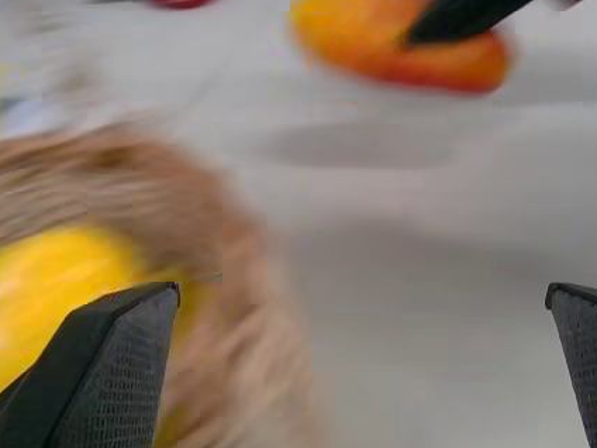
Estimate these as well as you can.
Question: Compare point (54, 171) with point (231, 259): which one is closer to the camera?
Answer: point (231, 259)

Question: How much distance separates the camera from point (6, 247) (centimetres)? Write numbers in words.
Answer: twenty-four centimetres

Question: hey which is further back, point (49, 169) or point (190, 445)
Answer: point (49, 169)

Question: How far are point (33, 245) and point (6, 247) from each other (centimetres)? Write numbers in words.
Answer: seven centimetres

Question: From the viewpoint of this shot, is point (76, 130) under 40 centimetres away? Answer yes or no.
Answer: yes

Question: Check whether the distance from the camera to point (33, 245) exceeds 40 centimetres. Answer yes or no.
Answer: no

